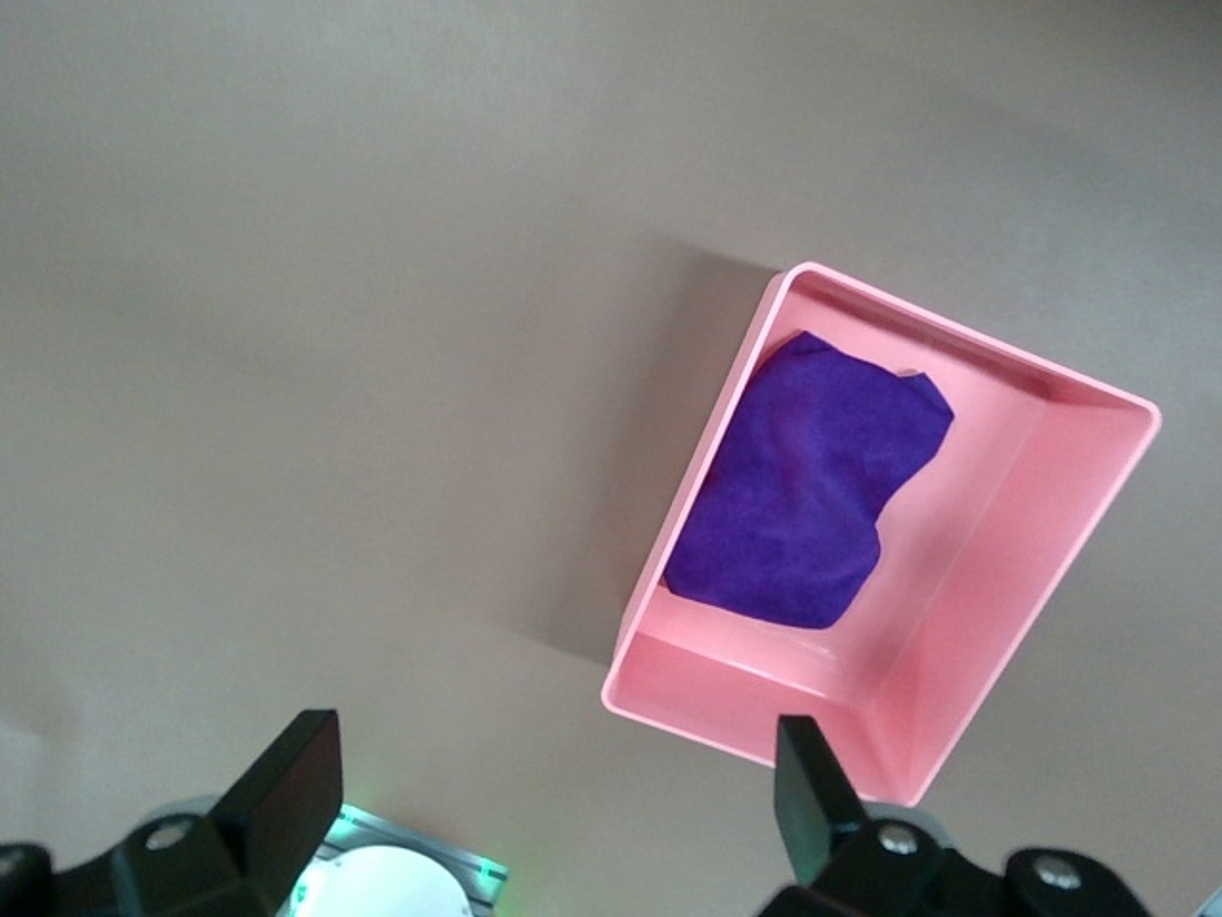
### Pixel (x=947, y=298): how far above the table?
It's 0 mm up.

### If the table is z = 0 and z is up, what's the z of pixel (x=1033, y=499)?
It's 38 mm up.

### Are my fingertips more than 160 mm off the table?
Yes

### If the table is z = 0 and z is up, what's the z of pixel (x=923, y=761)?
Its height is 81 mm.

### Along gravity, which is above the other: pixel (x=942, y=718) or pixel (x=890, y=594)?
Pixel (x=942, y=718) is higher.

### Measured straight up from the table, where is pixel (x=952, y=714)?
It's 81 mm up.

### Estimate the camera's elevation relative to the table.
It's 530 mm up.

